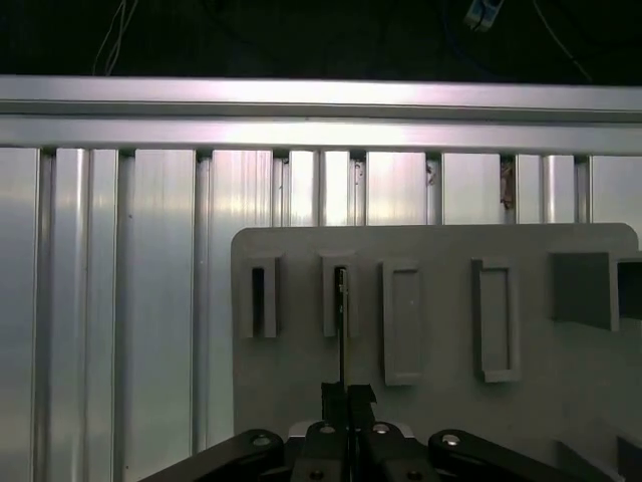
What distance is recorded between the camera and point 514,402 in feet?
0.645

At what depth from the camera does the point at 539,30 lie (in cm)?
106.9

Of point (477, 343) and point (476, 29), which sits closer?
point (477, 343)

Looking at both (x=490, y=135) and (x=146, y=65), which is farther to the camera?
(x=146, y=65)

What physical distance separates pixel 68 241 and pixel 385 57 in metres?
1.034

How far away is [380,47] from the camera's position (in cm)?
105.4

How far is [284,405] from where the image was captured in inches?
7.66

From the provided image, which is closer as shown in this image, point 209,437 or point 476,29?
point 209,437

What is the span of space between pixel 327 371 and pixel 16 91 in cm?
21.2

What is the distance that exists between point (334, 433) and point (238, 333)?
9.6cm

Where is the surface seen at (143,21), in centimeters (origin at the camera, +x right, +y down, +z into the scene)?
(-46.5, -59.7, 104.3)

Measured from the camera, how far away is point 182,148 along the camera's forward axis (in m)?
0.206

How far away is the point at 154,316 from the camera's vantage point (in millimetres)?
202

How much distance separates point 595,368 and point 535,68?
1120mm

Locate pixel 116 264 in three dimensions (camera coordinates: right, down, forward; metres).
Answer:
(-0.104, 0.009, 0.203)

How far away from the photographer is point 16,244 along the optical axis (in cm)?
20.1

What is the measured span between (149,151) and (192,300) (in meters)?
0.081

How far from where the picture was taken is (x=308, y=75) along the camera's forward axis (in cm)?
104.8

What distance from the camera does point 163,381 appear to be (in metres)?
0.201

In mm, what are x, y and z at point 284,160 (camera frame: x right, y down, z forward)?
(-19, -47, 214)

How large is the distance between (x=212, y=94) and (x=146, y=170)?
5.2 centimetres
